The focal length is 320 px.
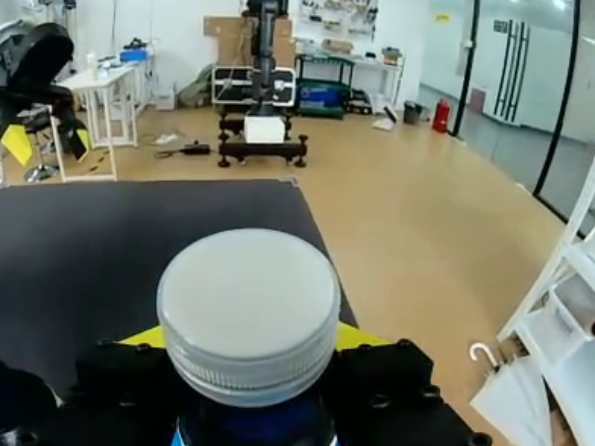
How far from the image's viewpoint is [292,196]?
0.604 metres

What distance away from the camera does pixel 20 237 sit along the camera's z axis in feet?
1.283

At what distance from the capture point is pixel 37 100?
0.272 metres

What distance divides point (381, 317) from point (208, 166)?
1.706 m

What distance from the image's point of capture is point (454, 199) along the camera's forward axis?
238.3cm

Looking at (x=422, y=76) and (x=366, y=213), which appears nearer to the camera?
(x=366, y=213)

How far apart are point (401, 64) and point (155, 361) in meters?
4.775

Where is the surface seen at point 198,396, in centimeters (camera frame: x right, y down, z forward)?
(-2.7, 5.1, 8.0)

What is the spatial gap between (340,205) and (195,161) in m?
1.202

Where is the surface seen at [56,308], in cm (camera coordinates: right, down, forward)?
(-29.6, 11.4, 30.9)

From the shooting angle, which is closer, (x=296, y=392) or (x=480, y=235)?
(x=296, y=392)

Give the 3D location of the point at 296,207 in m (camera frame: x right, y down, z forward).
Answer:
(-0.001, -0.028, 0.574)

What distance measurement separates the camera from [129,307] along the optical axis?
1.117 feet

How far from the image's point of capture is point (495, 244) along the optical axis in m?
1.923

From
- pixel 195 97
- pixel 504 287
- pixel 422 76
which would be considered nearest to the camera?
pixel 504 287

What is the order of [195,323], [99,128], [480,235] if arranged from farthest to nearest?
1. [99,128]
2. [480,235]
3. [195,323]

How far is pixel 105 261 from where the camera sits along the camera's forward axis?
0.394 meters

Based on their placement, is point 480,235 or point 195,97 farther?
point 195,97

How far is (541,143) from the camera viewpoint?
253.6 centimetres

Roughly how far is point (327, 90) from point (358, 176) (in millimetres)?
1777

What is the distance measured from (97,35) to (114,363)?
4.503 meters

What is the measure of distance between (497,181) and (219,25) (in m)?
3.540

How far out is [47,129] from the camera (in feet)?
6.761
